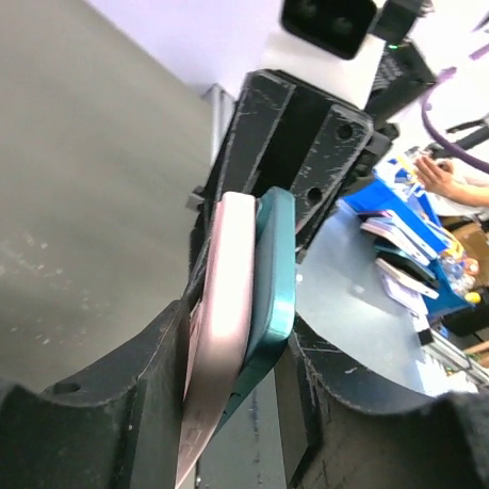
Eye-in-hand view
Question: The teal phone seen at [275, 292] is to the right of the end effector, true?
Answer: Yes.

